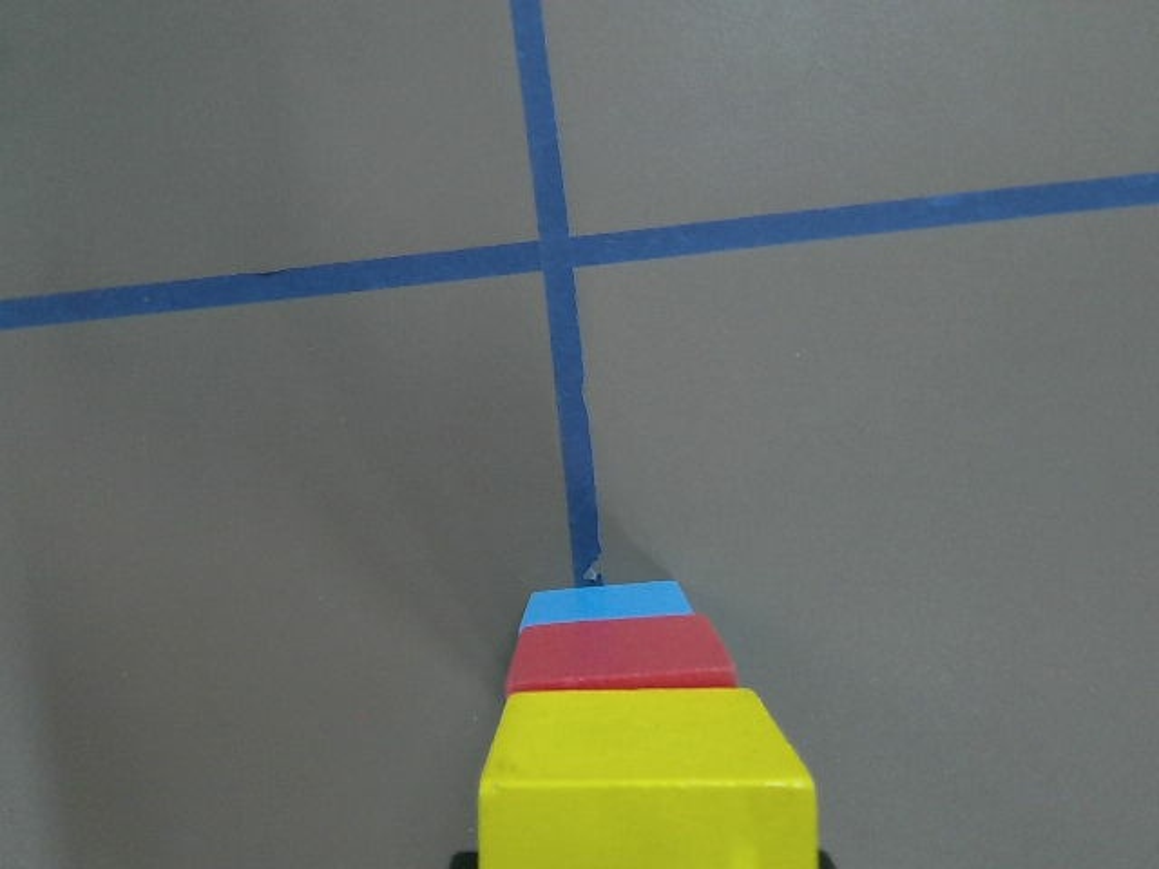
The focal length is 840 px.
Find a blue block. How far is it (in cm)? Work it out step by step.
Position in the image: (634, 598)
Edge pixels: (526, 611), (684, 596)
Apparent span = sqrt((684 - 526)**2 + (611 - 596)**2) = 159 px
Real span ~ 4.8 cm
Depth = focal length * real span / apparent span = 840 * 4.8 / 159 = 25.4 cm
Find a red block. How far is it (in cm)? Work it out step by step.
Position in the image: (661, 650)
Edge pixels: (514, 657), (727, 650)
Apparent span = sqrt((727 - 514)**2 + (657 - 650)**2) = 213 px
Real span ~ 5.1 cm
Depth = focal length * real span / apparent span = 840 * 5.1 / 213 = 20.1 cm
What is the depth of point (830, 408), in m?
0.273
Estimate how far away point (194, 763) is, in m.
0.282
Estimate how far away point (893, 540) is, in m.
0.274
